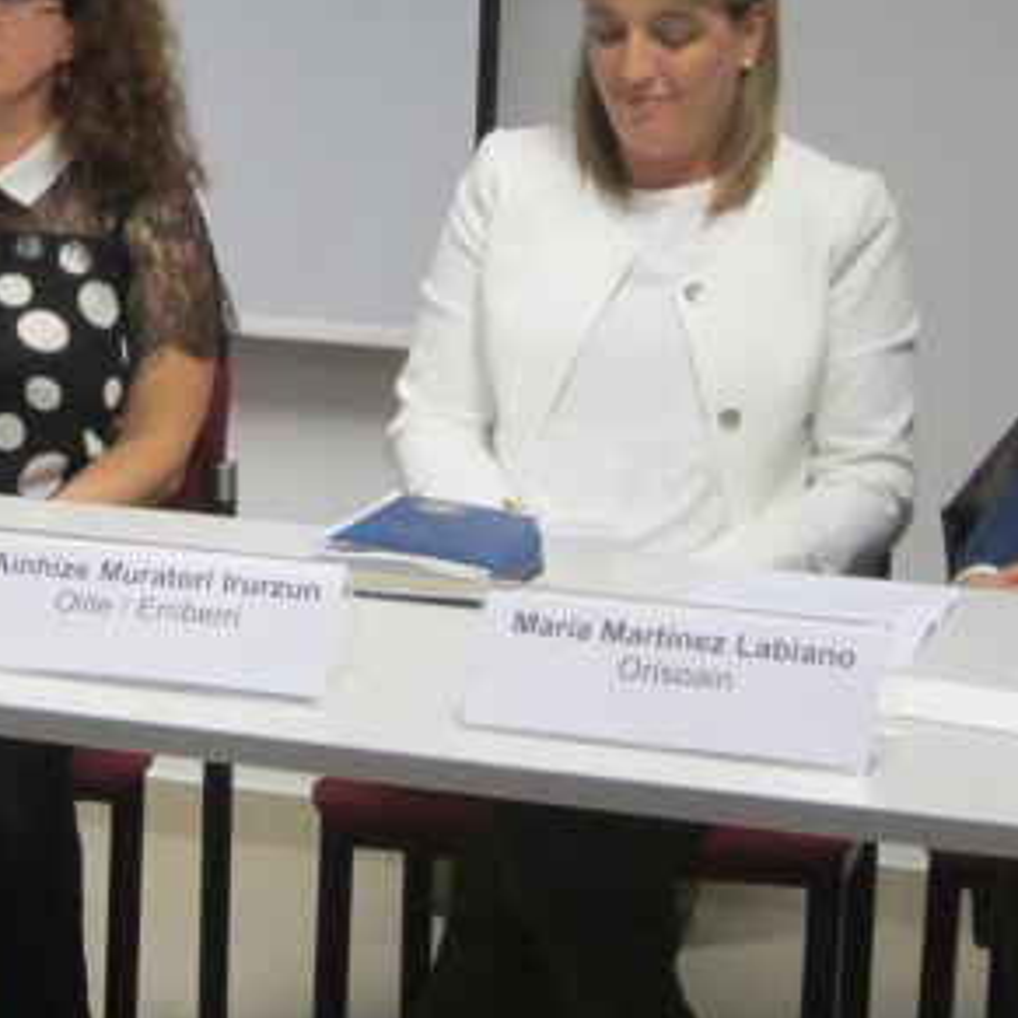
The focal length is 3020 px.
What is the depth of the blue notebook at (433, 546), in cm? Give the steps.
Endpoints: (326, 534), (543, 561)
True span ≈ 16.7 cm
Apparent span = sqrt((543 - 326)^2 + (561 - 534)^2) = 219 px
Depth = focal length * true span / apparent span = 3020 * 16.7 / 219 = 230.3 cm
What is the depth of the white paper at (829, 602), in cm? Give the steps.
Endpoints: (690, 590), (944, 619)
True span ≈ 19.2 cm
Apparent span = sqrt((944 - 690)^2 + (619 - 590)^2) = 256 px
Depth = focal length * true span / apparent span = 3020 * 19.2 / 256 = 226.5 cm
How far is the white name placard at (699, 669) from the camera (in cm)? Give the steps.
Endpoints: (469, 656), (880, 705)
True span ≈ 26.0 cm
Apparent span = sqrt((880 - 469)^2 + (705 - 656)^2) = 414 px
Depth = focal length * true span / apparent span = 3020 * 26.0 / 414 = 189.7 cm
